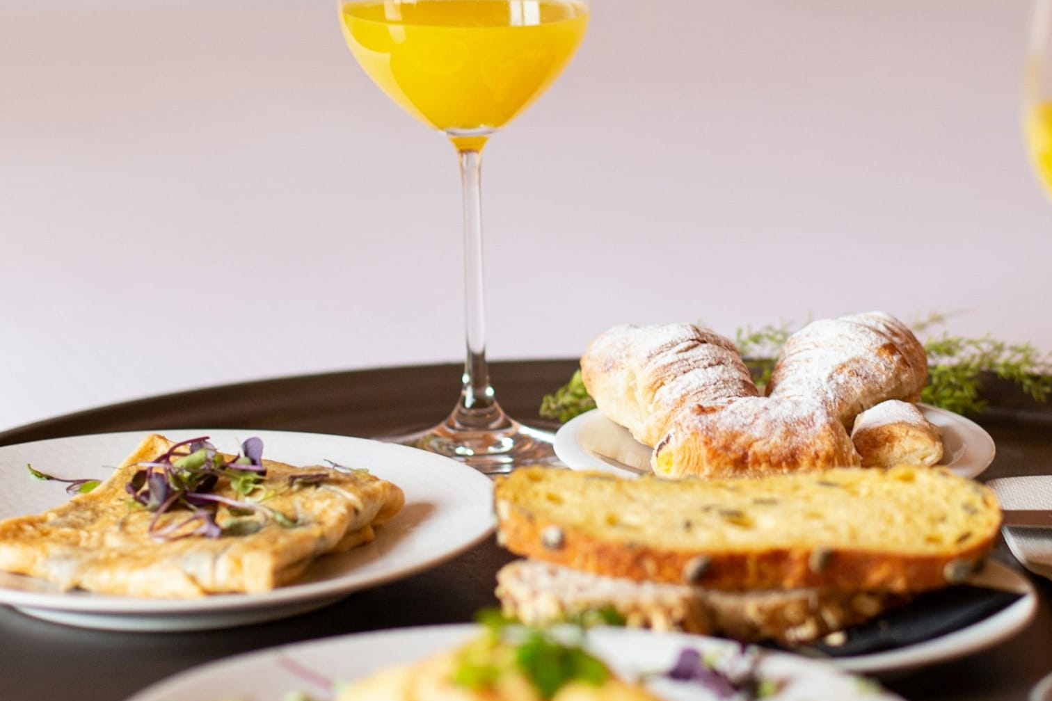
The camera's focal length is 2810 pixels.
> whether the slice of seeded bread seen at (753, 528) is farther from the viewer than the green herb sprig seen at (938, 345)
Nope
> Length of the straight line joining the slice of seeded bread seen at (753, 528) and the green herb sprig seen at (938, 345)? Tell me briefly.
About 30.8 centimetres apart.
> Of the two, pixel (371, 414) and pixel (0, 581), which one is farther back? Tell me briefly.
I think pixel (371, 414).
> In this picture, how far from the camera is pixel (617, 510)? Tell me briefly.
Its depth is about 83.5 centimetres.
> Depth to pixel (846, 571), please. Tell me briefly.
79.2 centimetres, roughly.
